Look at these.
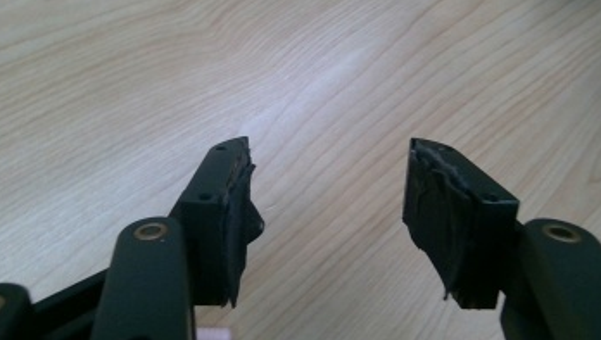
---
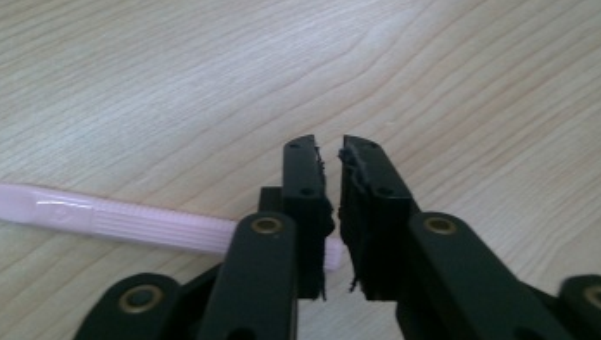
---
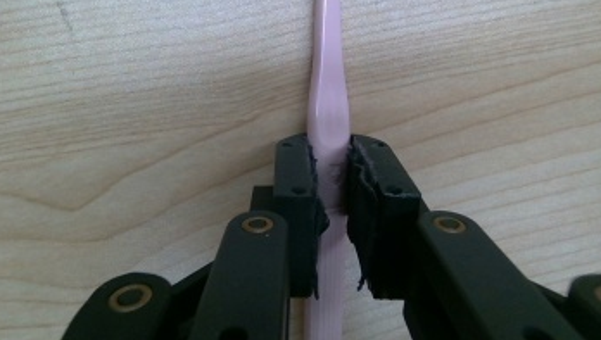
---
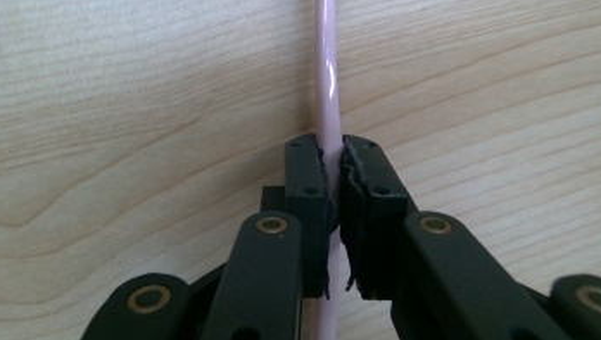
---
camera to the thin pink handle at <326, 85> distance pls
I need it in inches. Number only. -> 4.1
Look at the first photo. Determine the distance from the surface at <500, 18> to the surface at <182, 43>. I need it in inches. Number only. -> 7.0
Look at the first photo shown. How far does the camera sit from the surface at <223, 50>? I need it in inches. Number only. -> 6.7
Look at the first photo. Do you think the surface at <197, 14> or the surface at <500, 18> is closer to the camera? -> surface at <197, 14>
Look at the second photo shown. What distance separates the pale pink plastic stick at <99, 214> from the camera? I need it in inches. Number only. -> 4.9
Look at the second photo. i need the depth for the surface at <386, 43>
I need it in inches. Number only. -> 5.8
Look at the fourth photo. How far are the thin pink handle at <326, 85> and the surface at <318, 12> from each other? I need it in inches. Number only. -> 0.8
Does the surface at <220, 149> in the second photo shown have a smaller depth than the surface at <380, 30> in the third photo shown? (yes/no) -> No
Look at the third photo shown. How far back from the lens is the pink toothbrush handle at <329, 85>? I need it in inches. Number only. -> 4.0
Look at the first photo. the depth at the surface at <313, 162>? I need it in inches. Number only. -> 6.6
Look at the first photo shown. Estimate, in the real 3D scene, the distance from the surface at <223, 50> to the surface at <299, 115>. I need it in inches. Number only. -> 1.8
